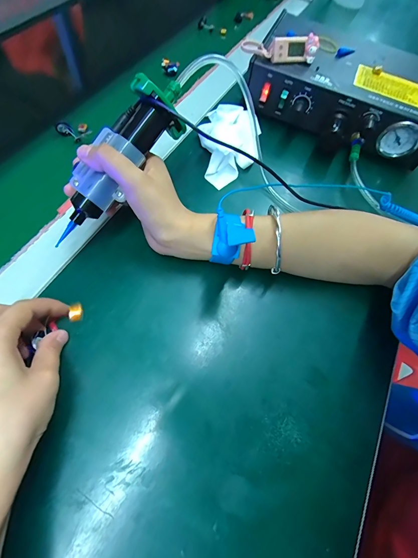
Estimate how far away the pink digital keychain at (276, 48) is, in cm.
33.6
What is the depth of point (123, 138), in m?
0.206
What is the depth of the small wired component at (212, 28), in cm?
49.9
